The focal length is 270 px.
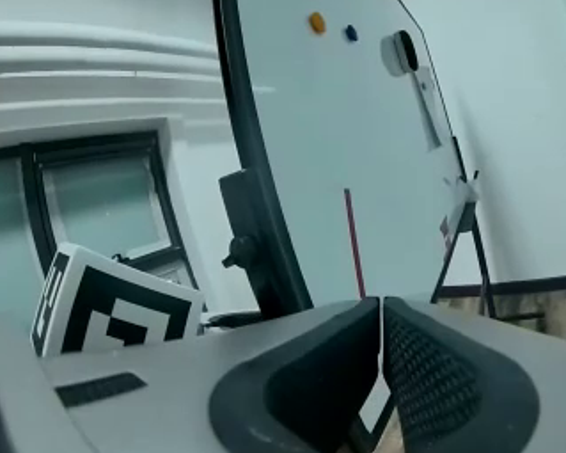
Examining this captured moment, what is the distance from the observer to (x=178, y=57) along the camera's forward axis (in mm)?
1500

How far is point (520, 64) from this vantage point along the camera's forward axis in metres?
0.89

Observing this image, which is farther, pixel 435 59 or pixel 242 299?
pixel 242 299

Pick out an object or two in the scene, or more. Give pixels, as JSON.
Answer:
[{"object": "whiteboard", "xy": [322, 118]}]

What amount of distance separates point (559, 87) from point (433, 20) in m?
0.91

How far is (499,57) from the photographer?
3.179ft

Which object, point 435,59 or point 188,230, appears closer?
point 435,59

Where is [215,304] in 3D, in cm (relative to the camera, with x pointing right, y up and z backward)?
(-49.0, -55.7, -203.3)

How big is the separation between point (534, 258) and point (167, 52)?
254.5cm

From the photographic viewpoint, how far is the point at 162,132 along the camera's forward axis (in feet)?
6.29

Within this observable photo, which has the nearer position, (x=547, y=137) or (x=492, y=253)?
(x=547, y=137)

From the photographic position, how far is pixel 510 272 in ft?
4.44

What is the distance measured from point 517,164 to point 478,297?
3.271ft

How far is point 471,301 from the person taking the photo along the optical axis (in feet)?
5.22

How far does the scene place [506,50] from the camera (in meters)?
0.92

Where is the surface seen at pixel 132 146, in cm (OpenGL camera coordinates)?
(-111.9, 51.8, -191.4)

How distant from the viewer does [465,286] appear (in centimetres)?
163.2

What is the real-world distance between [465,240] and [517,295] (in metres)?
0.54
